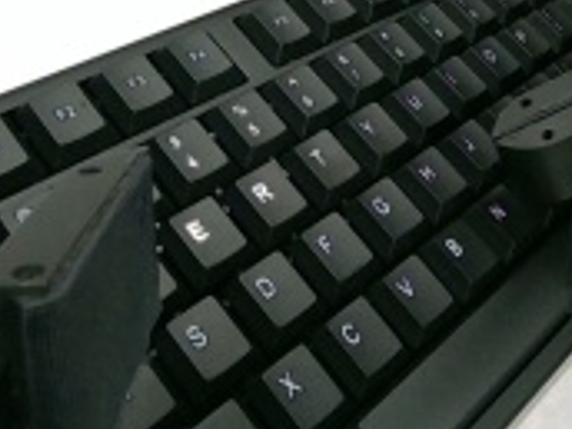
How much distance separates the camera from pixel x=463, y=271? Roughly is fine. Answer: Maybe 17 cm.
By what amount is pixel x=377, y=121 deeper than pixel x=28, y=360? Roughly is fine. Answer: Depth difference is 12 cm.
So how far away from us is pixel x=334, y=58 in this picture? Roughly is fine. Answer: About 20 cm.
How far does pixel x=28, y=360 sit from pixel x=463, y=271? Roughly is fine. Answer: Close to 12 cm.
